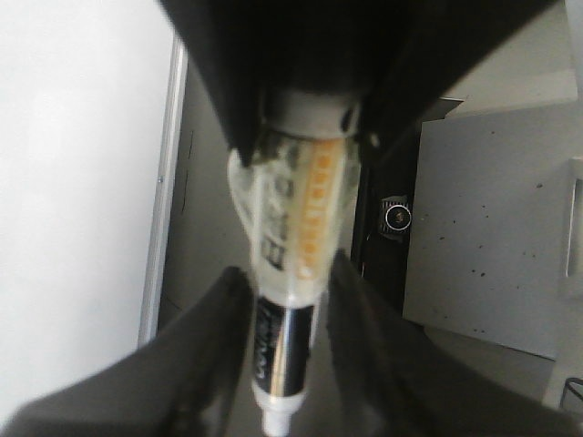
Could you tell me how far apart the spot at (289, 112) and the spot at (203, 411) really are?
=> 2.0 inches.
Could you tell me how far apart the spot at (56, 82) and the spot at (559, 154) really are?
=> 20.0 inches.
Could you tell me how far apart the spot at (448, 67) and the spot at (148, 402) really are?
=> 2.4 inches.
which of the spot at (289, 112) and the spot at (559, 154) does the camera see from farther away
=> The spot at (559, 154).
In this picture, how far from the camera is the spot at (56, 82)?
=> 11.9 inches.
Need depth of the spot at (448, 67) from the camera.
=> 2.3 inches.
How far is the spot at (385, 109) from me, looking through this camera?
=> 2.7 inches.
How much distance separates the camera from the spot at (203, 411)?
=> 2.9 inches.
